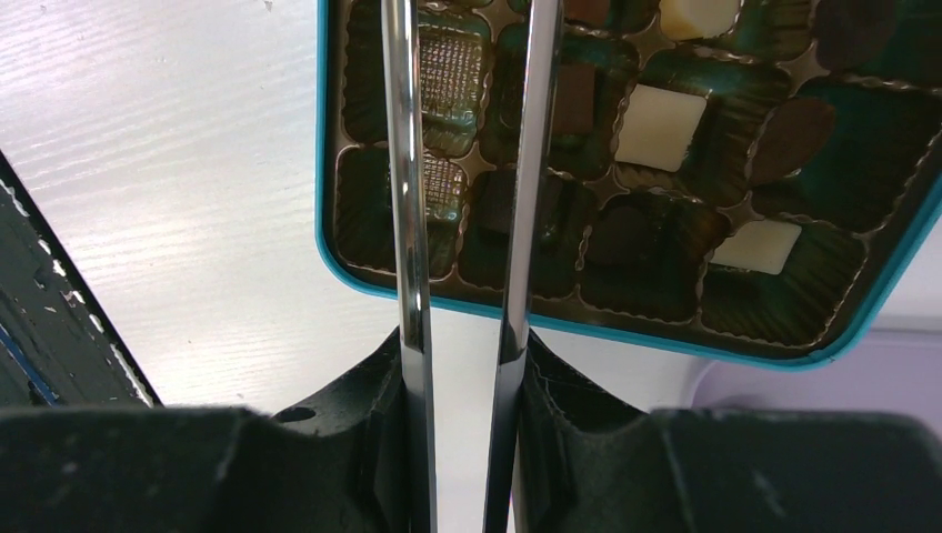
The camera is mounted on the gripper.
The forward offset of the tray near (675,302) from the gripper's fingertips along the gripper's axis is 0.7 inches.
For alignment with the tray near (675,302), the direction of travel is right.
